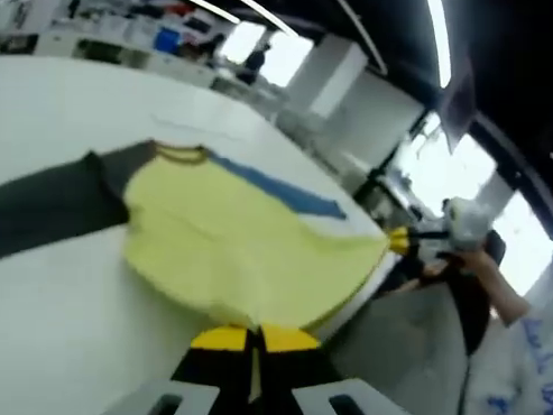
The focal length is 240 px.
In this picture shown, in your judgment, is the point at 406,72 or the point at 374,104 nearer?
the point at 406,72

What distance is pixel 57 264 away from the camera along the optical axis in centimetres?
14.8

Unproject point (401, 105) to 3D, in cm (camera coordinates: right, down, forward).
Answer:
(264.3, -214.4, 420.7)

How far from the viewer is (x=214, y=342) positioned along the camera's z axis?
8.8 cm

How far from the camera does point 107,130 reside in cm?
35.5

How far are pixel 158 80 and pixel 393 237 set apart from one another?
101.4 cm

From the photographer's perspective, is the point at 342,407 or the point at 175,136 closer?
the point at 342,407

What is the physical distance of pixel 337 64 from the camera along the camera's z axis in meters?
3.806

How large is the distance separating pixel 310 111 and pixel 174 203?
4.400 metres

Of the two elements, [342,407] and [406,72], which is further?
[406,72]

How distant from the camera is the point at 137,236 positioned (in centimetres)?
22.7

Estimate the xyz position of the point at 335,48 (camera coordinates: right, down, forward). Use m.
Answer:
(1.216, -3.067, 3.782)

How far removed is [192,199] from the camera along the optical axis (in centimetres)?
34.8

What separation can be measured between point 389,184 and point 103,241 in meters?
1.063

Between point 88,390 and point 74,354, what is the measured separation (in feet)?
0.102

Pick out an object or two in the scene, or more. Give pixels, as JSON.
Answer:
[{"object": "tabletop", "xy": [8, 331]}, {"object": "shirt", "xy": [222, 241]}]

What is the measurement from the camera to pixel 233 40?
5.406 meters

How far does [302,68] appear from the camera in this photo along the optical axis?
4.251 metres
